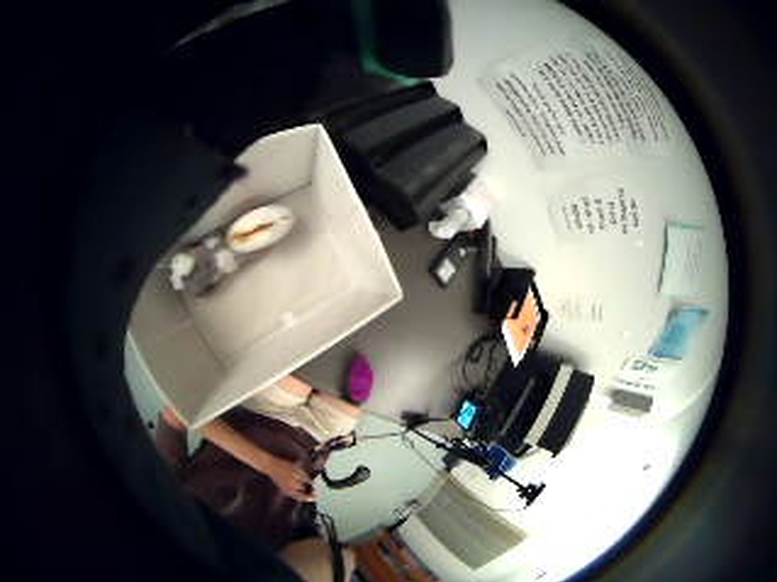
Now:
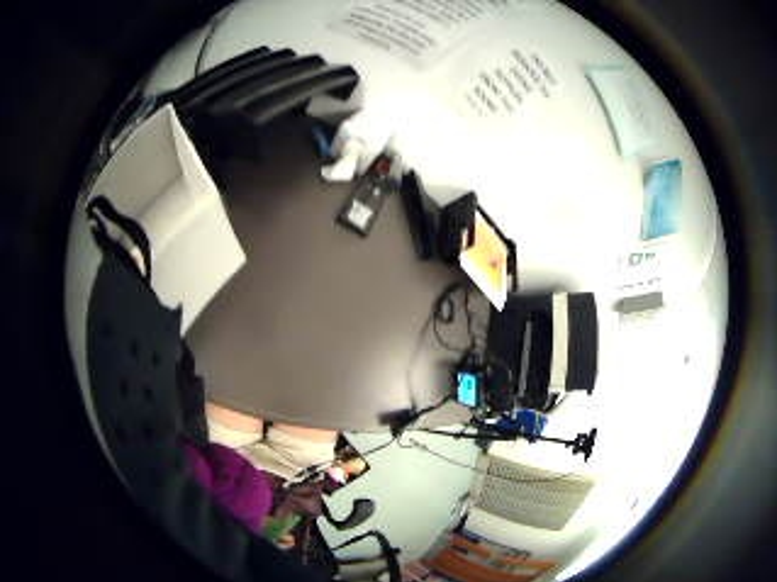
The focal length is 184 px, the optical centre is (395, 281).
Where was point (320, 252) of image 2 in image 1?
[409, 290]
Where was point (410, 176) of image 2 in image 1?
[490, 241]
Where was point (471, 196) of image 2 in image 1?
[531, 272]
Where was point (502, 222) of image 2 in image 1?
[546, 299]
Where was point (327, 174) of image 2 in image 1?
[433, 230]
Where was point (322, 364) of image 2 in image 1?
[383, 367]
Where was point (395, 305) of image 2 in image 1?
[443, 340]
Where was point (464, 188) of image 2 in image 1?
[528, 264]
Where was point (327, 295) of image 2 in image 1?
[403, 323]
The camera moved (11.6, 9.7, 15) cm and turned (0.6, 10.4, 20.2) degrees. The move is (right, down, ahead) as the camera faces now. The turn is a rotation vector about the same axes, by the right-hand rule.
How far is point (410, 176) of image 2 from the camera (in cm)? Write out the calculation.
Match in image 1: (490, 241)
Lens distortion: too large to triangulate
Depth: about 55.1 cm
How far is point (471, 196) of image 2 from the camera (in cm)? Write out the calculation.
Match in image 1: (531, 272)
Lens distortion: too large to triangulate
Depth: about 55.6 cm
